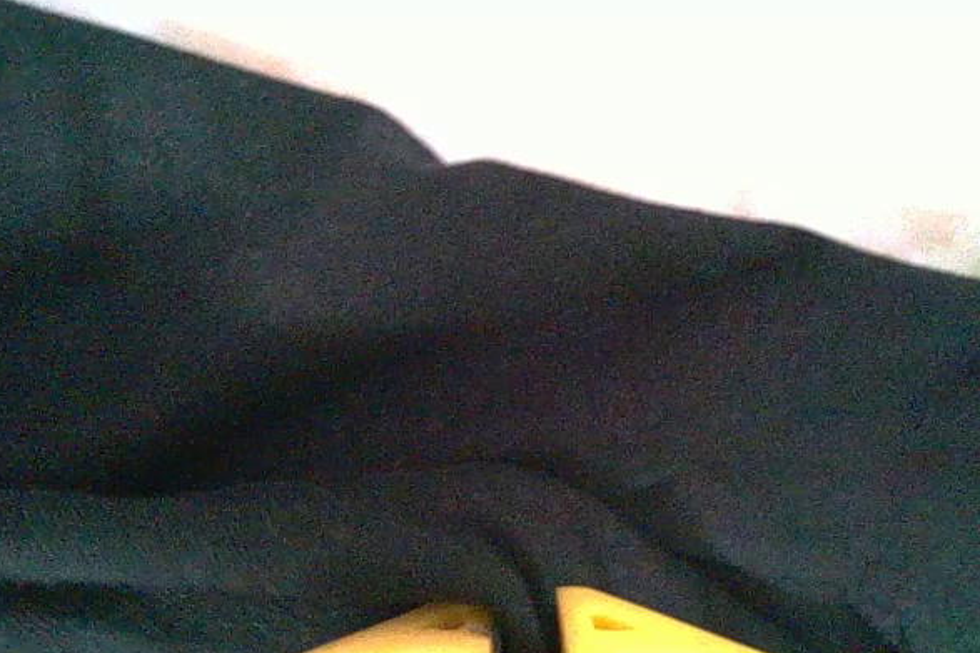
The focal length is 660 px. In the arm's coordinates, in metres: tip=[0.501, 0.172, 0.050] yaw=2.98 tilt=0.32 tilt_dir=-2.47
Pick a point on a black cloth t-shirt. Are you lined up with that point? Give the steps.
Black cloth t-shirt: at (329, 379)
Spot straight below the gripper: (532, 619)
Error right in the picture ≈ -0.027 m
Error up in the picture ≈ 0.031 m
Picture right, in the arm's axes = (cos(yaw), sin(yaw)) = (cos(2.98), sin(2.98)) = (-0.987, 0.161)
Picture up, in the arm's axes = (-sin(yaw), cos(yaw)) = (-0.161, -0.987)
Move = error right · picture right + error up · picture up = -0.027 · (-0.987, 0.161) + 0.031 · (-0.161, -0.987) = (0.022, -0.035) m
New position = tip + move = (0.501, 0.172) + (0.022, -0.035) = (0.523, 0.137) m
Distance to move = √(0.022² + (-0.035)²) = 0.041 m
Lined up (within 0.02 m)? 0.041 ≥ 0.02, so no
